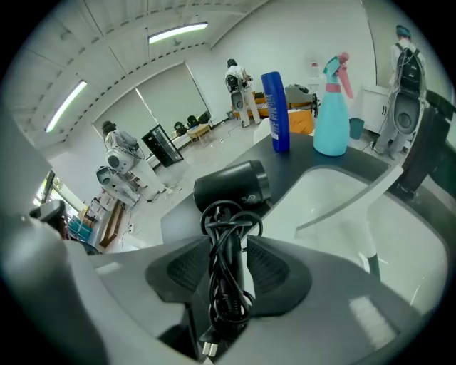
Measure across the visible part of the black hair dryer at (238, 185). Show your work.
Real size ≈ 11.3 cm
Endpoints: (194, 200), (267, 177)
Size in pixels = sqrt((267 - 194)^2 + (200 - 177)^2) = 77 px
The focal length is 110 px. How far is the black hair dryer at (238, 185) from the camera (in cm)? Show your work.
Distance from the camera = focal length * real size / size in pixels = 110 * 11.3 / 77 = 16.1 cm
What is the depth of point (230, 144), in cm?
227.3
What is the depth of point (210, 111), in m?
3.628
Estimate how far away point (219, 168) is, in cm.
180.7
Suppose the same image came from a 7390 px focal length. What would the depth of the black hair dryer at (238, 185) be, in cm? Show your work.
Distance from the camera = focal length * real size / size in pixels = 7390 * 11.3 / 77 = 1084.5 cm
